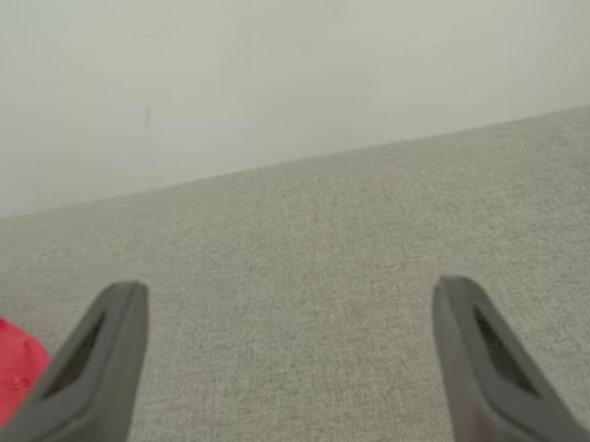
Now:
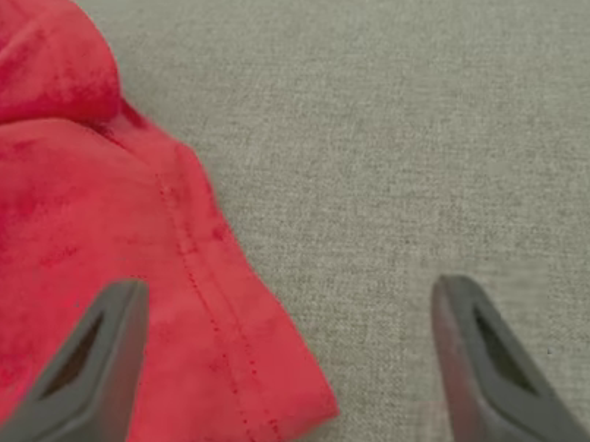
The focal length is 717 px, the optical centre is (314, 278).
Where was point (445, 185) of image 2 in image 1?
[242, 335]
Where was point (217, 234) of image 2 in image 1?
hidden
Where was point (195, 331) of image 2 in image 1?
out of view
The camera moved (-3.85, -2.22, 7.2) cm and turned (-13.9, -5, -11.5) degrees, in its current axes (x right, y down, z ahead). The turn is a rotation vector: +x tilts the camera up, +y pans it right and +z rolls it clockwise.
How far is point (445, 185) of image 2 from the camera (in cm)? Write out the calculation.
Same point in image 1: (242, 335)
Lens distortion: small
Without the rotation = (242, 335) rotated by (13.9, 5, 11.5) degrees = (312, 152)
Parallax in x = 312 - 445 = -133 px
Pixels from centre = 312 - 314 = -2 px
Depth = (focal length * move right - pixels from centre * move ahead) / parallax = (717 * (-3.85) - (-2) * 7.2) / (-133) = (-2760.45 - (-14.4)) / (-133) = -2746.05 / (-133) = 20.6 cm
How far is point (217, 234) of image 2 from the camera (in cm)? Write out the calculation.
Same point in image 1: hidden, so can't triangulate
Depth by eye: about 18.9 cm
